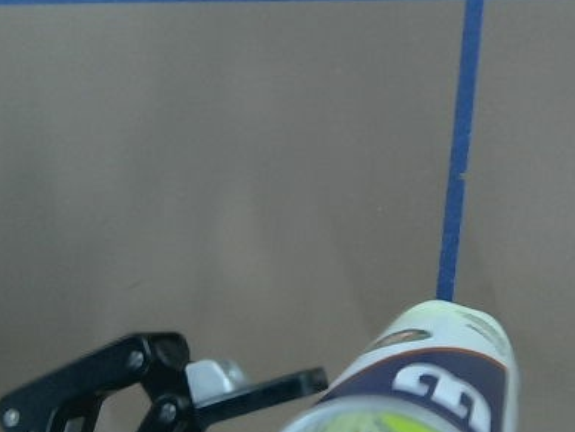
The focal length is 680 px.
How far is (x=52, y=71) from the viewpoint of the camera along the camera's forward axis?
1.564 feet

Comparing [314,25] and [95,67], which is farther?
[95,67]

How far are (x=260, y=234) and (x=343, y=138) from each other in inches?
3.08

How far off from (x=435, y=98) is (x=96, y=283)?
25.3 centimetres

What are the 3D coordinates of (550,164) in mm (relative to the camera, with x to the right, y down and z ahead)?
(142, -28, 363)

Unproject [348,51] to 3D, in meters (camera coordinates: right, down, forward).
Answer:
(0.036, -0.097, 0.404)

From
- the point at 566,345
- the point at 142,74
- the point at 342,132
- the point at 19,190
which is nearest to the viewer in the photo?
the point at 566,345

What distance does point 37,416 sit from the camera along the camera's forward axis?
0.720ft

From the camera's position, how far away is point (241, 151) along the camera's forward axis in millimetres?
428

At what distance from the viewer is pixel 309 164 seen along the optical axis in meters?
0.412

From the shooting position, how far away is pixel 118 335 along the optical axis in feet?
1.504

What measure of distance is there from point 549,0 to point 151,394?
0.293 meters

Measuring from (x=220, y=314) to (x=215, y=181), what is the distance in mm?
84

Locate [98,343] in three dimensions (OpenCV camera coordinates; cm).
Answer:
(-12.8, 8.7, 46.4)

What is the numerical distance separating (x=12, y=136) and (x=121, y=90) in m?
0.093

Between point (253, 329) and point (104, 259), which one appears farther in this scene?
point (104, 259)

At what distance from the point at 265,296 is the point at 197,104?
12.9 cm

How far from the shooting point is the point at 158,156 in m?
0.448

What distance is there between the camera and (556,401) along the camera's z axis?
0.361m

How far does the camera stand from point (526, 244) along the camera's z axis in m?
0.367

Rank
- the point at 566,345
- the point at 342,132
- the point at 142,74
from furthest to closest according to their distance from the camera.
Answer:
the point at 142,74 → the point at 342,132 → the point at 566,345

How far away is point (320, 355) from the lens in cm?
40.9

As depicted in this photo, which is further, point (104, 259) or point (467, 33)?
point (104, 259)
